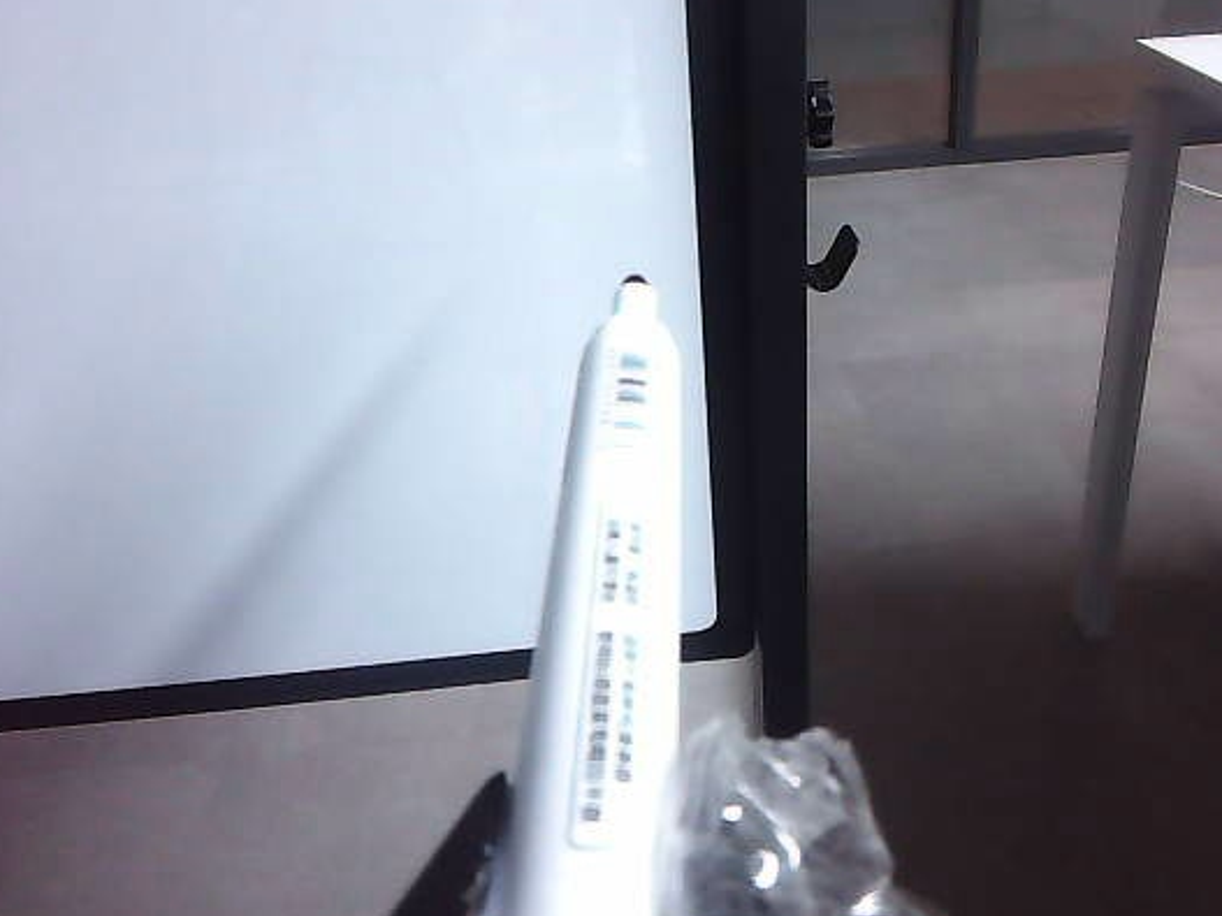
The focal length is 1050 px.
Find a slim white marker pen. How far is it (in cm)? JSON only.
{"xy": [613, 648], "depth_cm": 10.1}
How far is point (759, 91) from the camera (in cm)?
35.2
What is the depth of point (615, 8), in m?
0.35
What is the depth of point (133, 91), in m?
0.34
